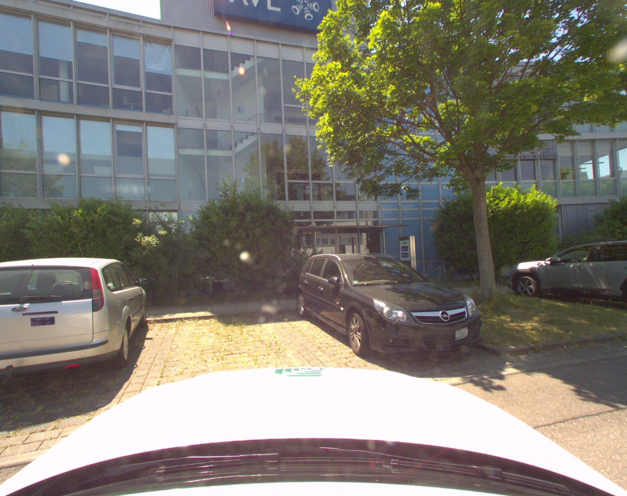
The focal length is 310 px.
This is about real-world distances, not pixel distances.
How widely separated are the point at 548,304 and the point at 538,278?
207 cm

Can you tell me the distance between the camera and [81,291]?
11.0 ft

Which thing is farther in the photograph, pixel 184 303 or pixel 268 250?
pixel 268 250

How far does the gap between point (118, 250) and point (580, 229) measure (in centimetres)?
1898

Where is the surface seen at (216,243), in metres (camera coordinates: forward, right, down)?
(9.16, -2.97, -0.14)

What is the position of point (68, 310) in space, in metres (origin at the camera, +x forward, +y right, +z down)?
(3.20, -2.69, 0.68)

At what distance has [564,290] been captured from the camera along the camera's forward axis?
28.0ft

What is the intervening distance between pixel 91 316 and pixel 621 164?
2610 cm

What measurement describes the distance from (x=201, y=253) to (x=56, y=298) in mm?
5994

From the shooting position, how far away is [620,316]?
6278 mm

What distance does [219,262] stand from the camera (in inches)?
371

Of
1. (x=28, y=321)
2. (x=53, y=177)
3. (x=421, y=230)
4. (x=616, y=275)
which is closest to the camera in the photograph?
(x=28, y=321)

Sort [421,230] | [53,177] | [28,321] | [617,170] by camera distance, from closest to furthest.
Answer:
[28,321], [53,177], [421,230], [617,170]

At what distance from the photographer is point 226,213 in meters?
9.73

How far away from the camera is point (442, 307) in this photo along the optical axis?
13.8ft

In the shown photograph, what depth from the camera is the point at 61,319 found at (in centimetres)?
313

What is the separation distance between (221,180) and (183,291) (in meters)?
3.89

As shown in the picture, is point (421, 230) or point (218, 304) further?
point (421, 230)

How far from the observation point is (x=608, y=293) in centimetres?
766

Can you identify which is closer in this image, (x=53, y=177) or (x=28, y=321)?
(x=28, y=321)

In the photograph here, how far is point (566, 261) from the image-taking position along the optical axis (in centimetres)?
857

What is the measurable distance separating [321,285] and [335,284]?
0.76 meters

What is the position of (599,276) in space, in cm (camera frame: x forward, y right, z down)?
(780, 678, 67)
